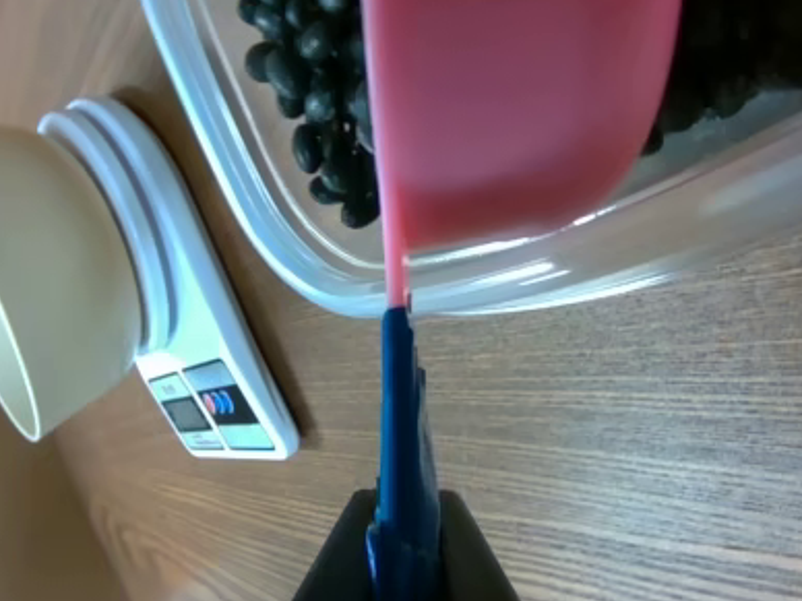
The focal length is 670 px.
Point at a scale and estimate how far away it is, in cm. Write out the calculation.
Location: (199, 362)
Opposite edges: (81, 100), (243, 457)
Apparent span = √((243 - 81)² + (457 - 100)²) = 392 px
Actual span ≈ 21.0 cm
Depth = focal length × actual span / apparent span = 670 × 21.0 / 392 = 35.9 cm
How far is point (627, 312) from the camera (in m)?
0.177
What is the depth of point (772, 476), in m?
0.163
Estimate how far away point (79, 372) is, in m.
0.309
